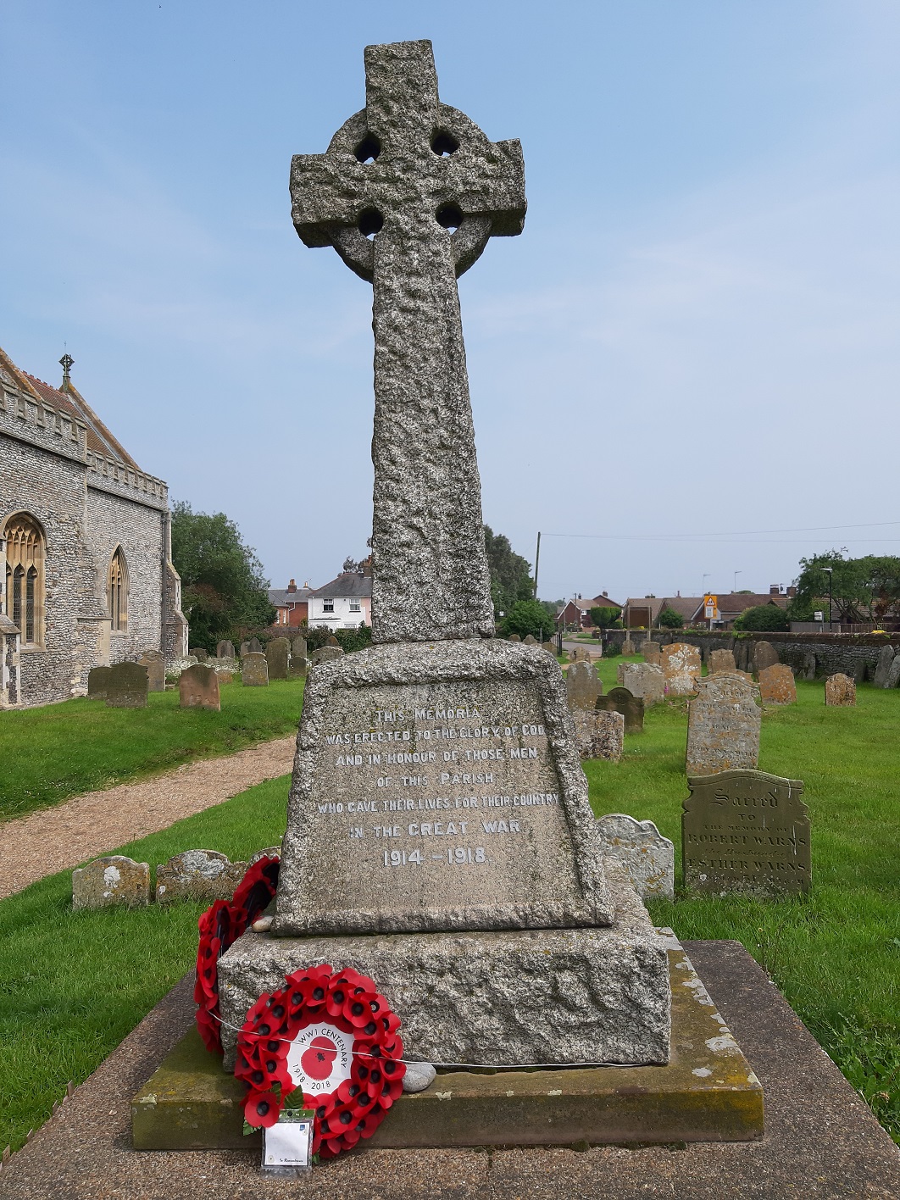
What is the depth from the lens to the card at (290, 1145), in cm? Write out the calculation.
Edge pixels: (279, 1120), (279, 1171)
True size across the line of sight ≈ 13.6 cm
Size in the image = 1171 - 1120 = 51 px
Focal length ≈ 940 px
Distance = focal length × true size / size in the image = 940 × 13.6 / 51 = 250.7 cm
